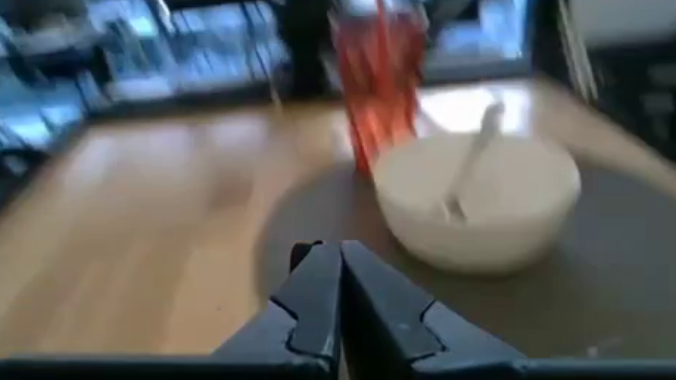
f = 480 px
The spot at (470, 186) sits 43.2 centimeters from the camera.
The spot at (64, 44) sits 168.3 centimeters from the camera.
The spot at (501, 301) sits 34.9 centimeters from the camera.
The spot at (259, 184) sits 52.1 centimeters from the camera.
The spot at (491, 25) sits 77.9 centimeters from the camera.
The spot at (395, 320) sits 7.0 centimeters from the camera.
